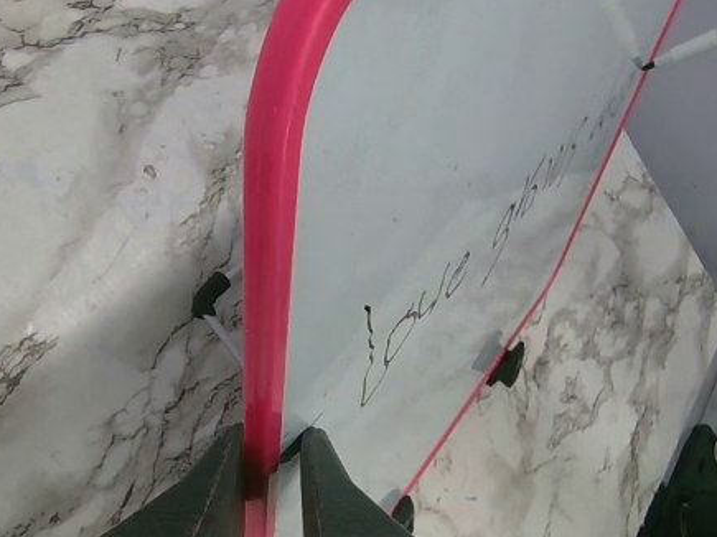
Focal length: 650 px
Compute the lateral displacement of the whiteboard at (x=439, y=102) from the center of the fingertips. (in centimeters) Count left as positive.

-3.2

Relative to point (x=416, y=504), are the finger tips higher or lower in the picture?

higher

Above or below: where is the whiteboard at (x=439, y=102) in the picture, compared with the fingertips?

above

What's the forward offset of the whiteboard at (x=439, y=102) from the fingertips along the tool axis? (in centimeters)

3.2

